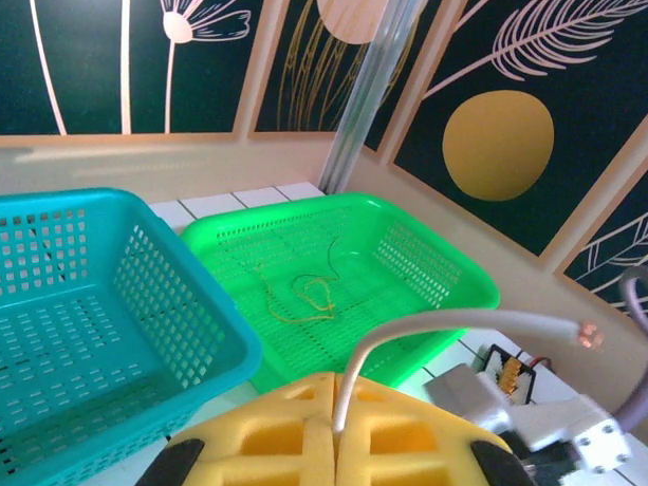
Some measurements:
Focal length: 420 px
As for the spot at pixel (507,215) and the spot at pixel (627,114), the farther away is the spot at pixel (507,215).
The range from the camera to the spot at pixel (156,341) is 401 millimetres.
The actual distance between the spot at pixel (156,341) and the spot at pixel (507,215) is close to 560 millimetres.
